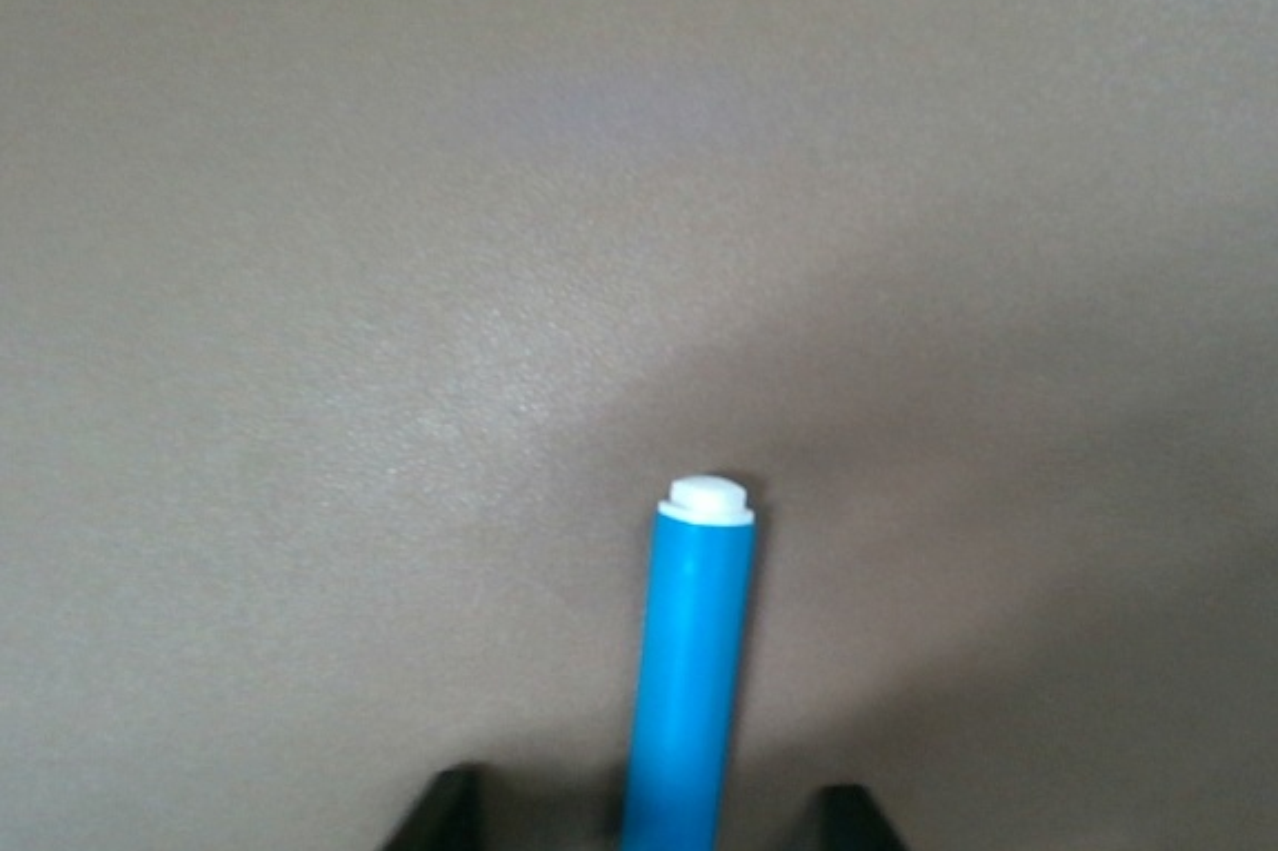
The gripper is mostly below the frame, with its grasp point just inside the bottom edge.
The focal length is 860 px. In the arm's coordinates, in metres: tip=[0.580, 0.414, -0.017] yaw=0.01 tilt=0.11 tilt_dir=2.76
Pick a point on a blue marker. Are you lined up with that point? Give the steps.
Blue marker: at (703, 536)
Going straight down, the gripper lands at: (660, 814)
Offset right in the image ≈ 0.013 m
Offset up in the image ≈ 0.056 m
Image right, in the arm's axes = (cos(yaw), sin(yaw)) = (cos(0.01), sin(0.01)) = (1.000, 0.010)
Image up, in the arm's axes = (-sin(yaw), cos(yaw)) = (-0.010, 1.000)
Move = offset right × image right + offset up × image up = 0.013 × (1.000, 0.010) + 0.056 × (-0.010, 1.000) = (0.012, 0.056) m
Target = tip + move = (0.580, 0.414) + (0.012, 0.056) = (0.592, 0.470) m
Length of the move = √(0.012² + 0.056²) = 0.057 m
Lined up (within 0.02 m)? 0.057 ≥ 0.02, so no
